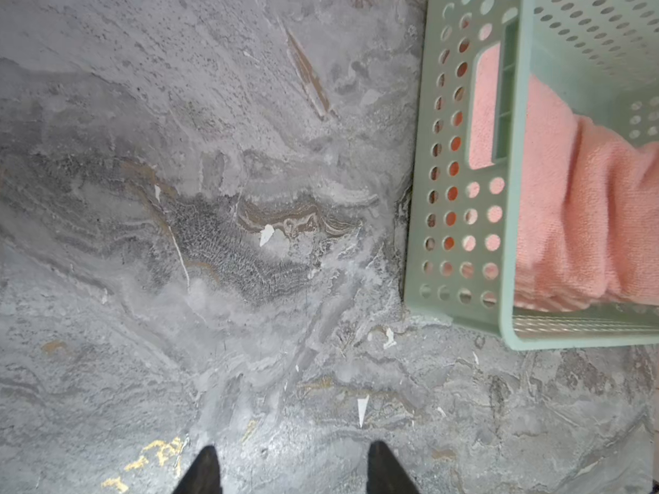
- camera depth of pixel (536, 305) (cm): 34.6
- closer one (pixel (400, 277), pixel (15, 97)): pixel (15, 97)
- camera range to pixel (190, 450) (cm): 17.9
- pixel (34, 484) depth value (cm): 14.1
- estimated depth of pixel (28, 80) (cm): 14.1
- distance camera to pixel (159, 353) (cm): 17.1
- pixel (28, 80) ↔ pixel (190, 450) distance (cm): 18.0
